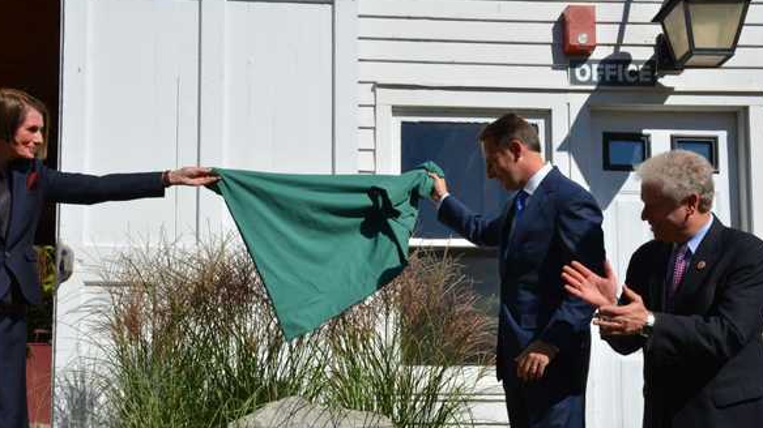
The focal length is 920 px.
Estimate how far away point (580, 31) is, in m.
5.277
